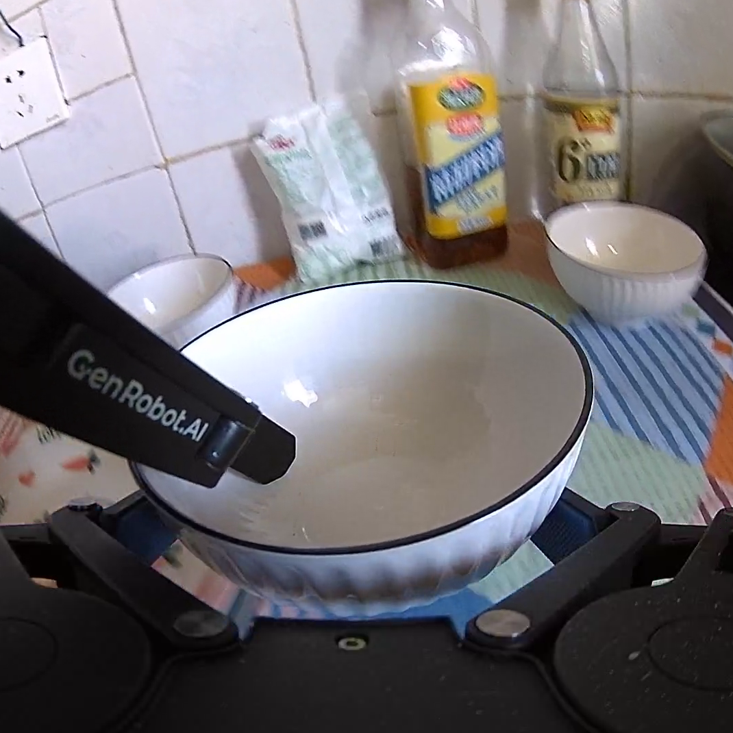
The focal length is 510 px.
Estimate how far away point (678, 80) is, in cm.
38.9
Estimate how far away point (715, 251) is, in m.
0.375
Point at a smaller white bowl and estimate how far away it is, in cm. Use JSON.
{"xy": [641, 280], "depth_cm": 27.8}
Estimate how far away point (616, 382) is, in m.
0.293
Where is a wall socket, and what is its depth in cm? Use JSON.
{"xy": [21, 88], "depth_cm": 36.6}
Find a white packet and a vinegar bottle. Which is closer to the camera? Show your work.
White packet: at (318, 159), depth: about 41.0 cm
Vinegar bottle: at (447, 101), depth: about 34.9 cm
Depths: 34.9 < 41.0
Closer: vinegar bottle
